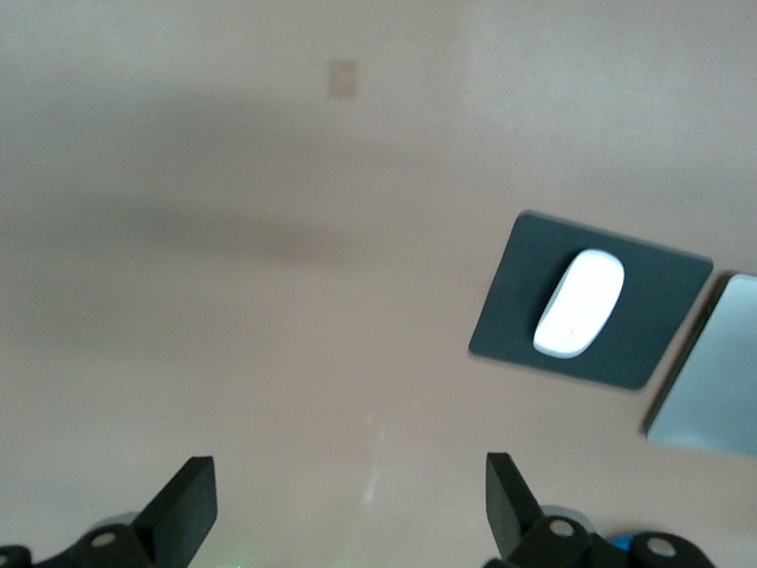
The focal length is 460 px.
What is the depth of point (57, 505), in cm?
57.6
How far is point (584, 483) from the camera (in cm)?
56.1
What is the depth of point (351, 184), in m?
0.415
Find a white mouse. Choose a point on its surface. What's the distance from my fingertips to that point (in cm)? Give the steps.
Where the fingertips would meet: at (353, 462), depth ≈ 16.4 cm
White mouse: at (584, 298), depth ≈ 43.4 cm
Ahead = object depth − fingertip depth = 43.4 − 16.4 = 27.0 cm
Right of the fingertips ≈ 20.3 cm
Down from the fingertips ≈ -5.3 cm
Straight-line distance = √(ahead² + right² + down²) = √(27.0² + 20.3² + (-5.3)²) = 34.2 cm
